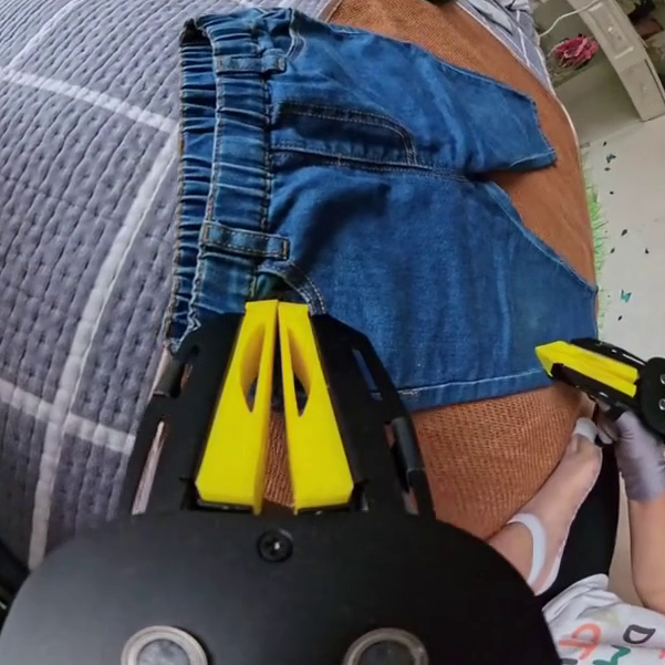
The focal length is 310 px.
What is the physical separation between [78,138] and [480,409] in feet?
1.80

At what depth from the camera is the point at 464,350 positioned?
377mm

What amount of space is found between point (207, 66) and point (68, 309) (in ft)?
0.90

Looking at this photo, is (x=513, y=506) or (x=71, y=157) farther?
(x=513, y=506)

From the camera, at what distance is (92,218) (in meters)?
0.19

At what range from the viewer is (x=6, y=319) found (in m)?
0.15

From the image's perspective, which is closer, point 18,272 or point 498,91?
point 18,272

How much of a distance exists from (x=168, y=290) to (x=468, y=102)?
0.59m

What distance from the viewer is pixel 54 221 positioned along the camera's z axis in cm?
17.2

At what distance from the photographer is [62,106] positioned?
0.16 meters

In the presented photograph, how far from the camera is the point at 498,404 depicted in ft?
1.37

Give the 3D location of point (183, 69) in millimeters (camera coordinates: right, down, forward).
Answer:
(-142, -269, 219)

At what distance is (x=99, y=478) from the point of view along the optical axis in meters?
0.18

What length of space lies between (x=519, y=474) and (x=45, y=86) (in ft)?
2.68

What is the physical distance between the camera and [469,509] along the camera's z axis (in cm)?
39.8

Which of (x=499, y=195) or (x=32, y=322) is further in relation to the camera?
(x=499, y=195)

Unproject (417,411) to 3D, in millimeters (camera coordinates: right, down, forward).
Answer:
(98, 88, 344)

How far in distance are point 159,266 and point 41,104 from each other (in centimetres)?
21.6

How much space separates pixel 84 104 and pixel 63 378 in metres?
0.25

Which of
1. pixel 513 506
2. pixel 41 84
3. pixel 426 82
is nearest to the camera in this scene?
pixel 41 84

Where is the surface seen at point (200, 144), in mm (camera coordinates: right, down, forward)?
(-113, -168, 228)

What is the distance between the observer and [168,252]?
21.9 cm

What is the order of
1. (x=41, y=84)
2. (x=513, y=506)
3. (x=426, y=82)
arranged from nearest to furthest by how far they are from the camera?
(x=41, y=84) → (x=426, y=82) → (x=513, y=506)
